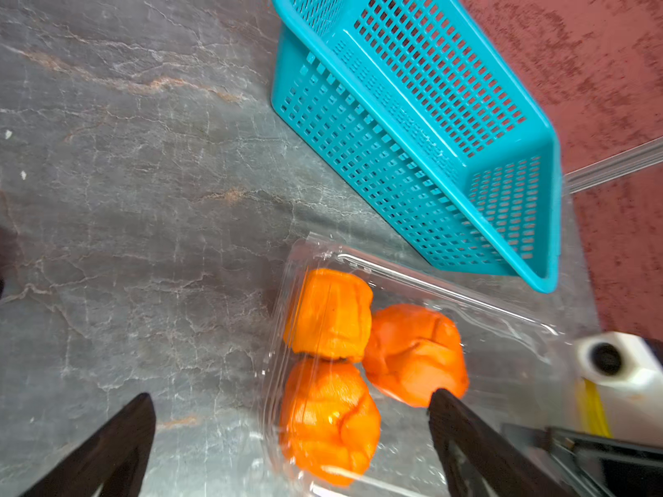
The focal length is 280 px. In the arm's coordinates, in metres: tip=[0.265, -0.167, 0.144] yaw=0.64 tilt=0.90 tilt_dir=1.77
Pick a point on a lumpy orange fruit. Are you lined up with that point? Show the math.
Lumpy orange fruit: at (327, 330)
Where the gripper would land if lowered straight down: (208, 372)
Error right in the picture ≈ 0.066 m
Error up in the picture ≈ 0.027 m
Picture right, in the arm's axes = (cos(yaw), sin(yaw)) = (cos(0.64), sin(0.64)) = (0.802, 0.597)
Picture up, in the arm's axes = (-sin(yaw), cos(yaw)) = (-0.597, 0.802)
Move = error right × picture right + error up × picture up = 0.066 × (0.802, 0.597) + 0.027 × (-0.597, 0.802) = (0.037, 0.061) m
Goal = tip + move = (0.265, -0.167) + (0.037, 0.061) = (0.302, -0.106) m
Distance to move = √(0.037² + 0.061²) = 0.071 m
Lined up (within 0.02 m)? 0.071 ≥ 0.02, so no
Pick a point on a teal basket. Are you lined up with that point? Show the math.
Teal basket: at (399, 94)
Where the gripper would land if lowered straight down: (208, 372)
Error right in the picture ≈ 0.242 m
Error up in the picture ≈ 0.345 m
Picture right, in the arm's axes = (cos(yaw), sin(yaw)) = (cos(0.64), sin(0.64)) = (0.802, 0.597)
Picture up, in the arm's axes = (-sin(yaw), cos(yaw)) = (-0.597, 0.802)
Move = error right × picture right + error up × picture up = 0.242 × (0.802, 0.597) + 0.345 × (-0.597, 0.802) = (-0.012, 0.421) m
Goal = tip + move = (0.265, -0.167) + (-0.012, 0.421) = (0.253, 0.254) m
Distance to move = √((-0.012)² + 0.421²) = 0.421 m
Lined up (within 0.02 m)? 0.421 ≥ 0.02, so no
